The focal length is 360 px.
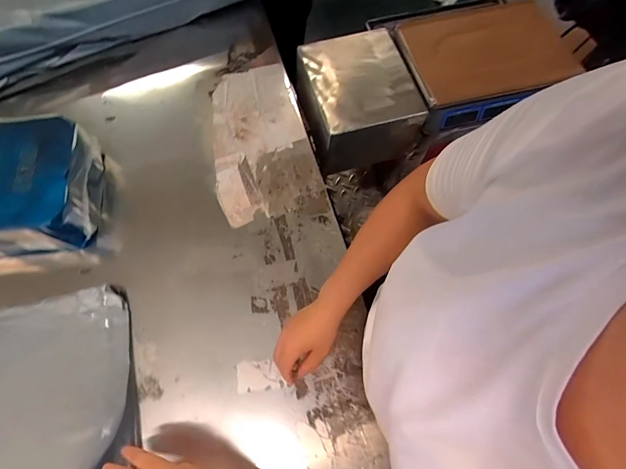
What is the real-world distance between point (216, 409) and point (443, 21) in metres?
0.892

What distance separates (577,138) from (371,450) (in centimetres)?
51.1

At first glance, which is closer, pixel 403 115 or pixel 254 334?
pixel 254 334

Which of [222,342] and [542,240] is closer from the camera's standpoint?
[542,240]

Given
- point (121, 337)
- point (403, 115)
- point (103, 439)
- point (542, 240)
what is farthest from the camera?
point (403, 115)

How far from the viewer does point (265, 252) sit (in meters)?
0.657

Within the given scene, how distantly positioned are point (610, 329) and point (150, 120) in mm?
813

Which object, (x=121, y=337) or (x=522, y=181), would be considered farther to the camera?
(x=121, y=337)

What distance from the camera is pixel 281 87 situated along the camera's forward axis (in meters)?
0.806

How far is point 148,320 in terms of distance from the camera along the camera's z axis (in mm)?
593

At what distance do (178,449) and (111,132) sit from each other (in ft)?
2.086

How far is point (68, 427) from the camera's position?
0.522 m

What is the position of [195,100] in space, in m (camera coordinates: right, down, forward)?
(-0.253, -0.288, 0.750)

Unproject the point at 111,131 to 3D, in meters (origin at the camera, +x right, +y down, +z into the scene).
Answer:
(-0.439, -0.225, 0.747)

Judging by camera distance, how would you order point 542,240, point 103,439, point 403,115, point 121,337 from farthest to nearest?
point 403,115
point 121,337
point 103,439
point 542,240

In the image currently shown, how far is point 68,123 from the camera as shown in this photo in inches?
23.72

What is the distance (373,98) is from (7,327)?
30.47 inches

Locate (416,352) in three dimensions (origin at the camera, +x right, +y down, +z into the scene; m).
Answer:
(0.081, 0.094, 0.295)

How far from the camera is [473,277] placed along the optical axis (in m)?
0.262

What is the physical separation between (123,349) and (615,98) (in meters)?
0.657

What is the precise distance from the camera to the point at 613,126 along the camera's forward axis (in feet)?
0.660

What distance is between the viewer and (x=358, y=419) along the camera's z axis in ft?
1.856

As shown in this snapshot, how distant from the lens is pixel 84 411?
53.3 centimetres
